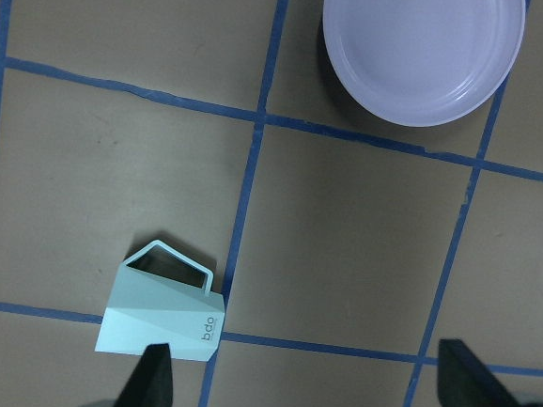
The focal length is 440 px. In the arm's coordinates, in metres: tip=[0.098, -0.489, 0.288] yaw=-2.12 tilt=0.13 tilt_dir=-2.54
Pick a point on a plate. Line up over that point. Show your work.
Plate: pixel (423, 39)
Spot straight below the gripper: (247, 203)
Offset right in the picture ≈ 0.178 m
Offset up in the picture ≈ 0.159 m
Picture right, in the arm's axes = (cos(yaw), sin(yaw)) = (cos(-2.12), sin(-2.12)) = (-0.522, -0.853)
Picture up, in the arm's axes = (-sin(yaw), cos(yaw)) = (0.853, -0.522)
Move = offset right × picture right + offset up × picture up = 0.178 × (-0.522, -0.853) + 0.159 × (0.853, -0.522) = (0.043, -0.235) m
Goal = tip + move = (0.098, -0.489) + (0.043, -0.235) = (0.141, -0.724) m
Length of the move = √(0.043² + (-0.235)²) = 0.239 m
Lined up before the move (within 0.02 m)? 0.239 ≥ 0.02, so no
